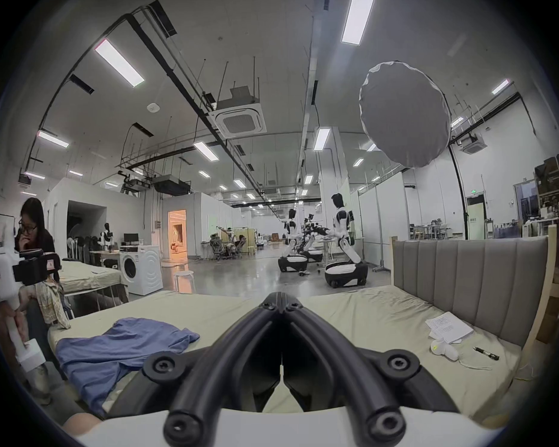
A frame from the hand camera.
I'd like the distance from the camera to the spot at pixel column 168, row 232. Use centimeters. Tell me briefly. 725 cm from the camera.
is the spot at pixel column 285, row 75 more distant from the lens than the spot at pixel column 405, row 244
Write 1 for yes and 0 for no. 1
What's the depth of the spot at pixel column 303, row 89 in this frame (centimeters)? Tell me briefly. 428 cm.
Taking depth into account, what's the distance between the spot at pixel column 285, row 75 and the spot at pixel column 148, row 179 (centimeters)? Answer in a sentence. It comes to 689 cm.
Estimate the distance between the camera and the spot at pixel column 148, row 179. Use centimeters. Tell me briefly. About 604 cm from the camera.
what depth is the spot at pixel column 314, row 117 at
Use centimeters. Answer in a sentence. I'd estimate 574 cm.
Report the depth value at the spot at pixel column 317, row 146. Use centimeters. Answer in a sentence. The spot at pixel column 317, row 146 sits about 474 cm away.
